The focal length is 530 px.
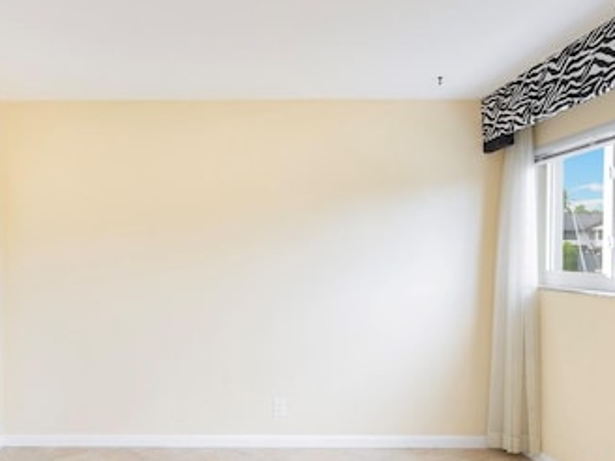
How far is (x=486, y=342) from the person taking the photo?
407 centimetres

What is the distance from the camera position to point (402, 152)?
4.07 meters

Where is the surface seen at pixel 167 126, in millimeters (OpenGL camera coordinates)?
(-1031, 748, -3799)

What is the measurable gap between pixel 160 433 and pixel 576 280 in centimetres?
294

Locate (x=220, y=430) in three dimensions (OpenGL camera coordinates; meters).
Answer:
(-0.65, -1.46, -3.72)

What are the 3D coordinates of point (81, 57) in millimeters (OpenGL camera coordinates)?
(-1270, 965, -2872)

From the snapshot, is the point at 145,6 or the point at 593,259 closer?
the point at 145,6

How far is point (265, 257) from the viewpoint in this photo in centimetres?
387

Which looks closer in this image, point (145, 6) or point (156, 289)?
point (145, 6)

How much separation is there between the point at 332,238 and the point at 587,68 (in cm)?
176

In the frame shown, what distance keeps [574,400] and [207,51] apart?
2.97 m

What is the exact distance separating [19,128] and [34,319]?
1.40 meters

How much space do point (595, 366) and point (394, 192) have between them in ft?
5.37

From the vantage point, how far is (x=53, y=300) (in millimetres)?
3611

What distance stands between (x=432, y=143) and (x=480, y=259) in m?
0.91

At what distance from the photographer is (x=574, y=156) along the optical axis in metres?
3.73

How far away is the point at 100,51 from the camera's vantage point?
2.81 metres

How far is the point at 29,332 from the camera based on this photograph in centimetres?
356

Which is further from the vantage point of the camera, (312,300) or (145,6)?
(312,300)

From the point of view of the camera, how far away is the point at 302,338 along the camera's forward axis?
3879 mm

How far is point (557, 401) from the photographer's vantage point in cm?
360
